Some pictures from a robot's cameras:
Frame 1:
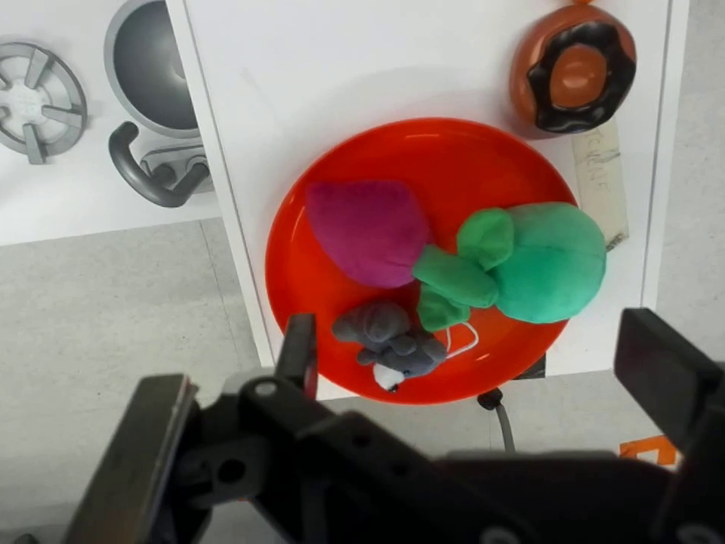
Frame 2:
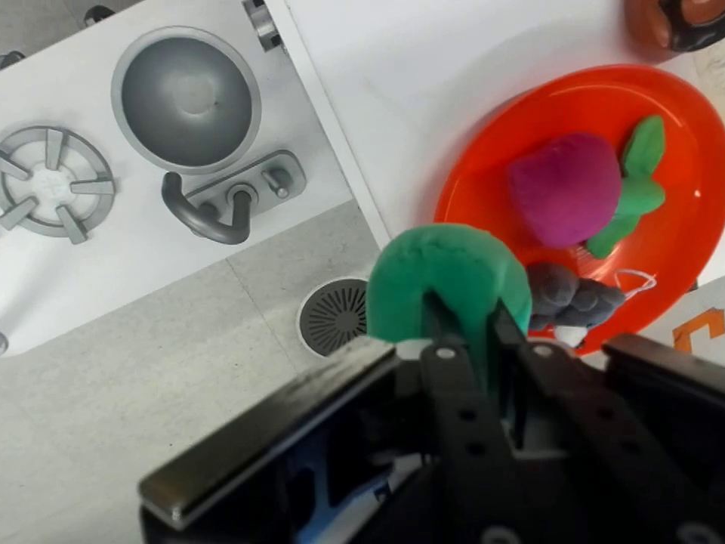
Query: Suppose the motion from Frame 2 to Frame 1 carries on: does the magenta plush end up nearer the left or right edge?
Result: left
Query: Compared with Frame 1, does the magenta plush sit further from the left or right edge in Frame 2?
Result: left
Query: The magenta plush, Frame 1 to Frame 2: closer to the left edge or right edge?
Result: right edge
